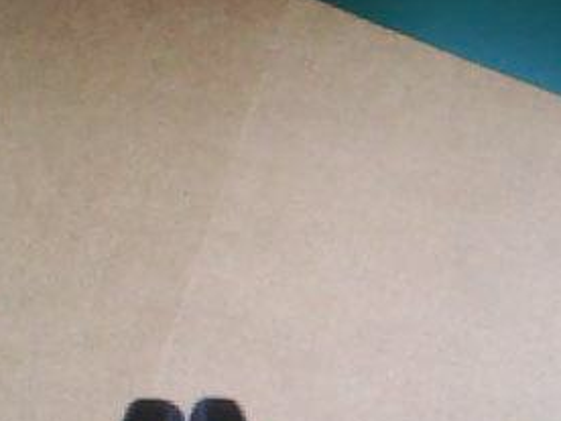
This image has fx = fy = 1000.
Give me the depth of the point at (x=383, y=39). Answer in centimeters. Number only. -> 30.8
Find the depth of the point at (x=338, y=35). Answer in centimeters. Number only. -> 31.0
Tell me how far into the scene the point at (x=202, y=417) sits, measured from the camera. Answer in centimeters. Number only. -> 11.1
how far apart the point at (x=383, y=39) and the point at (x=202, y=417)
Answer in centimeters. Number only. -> 21.4
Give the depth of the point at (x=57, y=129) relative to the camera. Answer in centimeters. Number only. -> 29.6
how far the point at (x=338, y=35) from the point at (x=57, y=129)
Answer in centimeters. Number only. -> 9.0
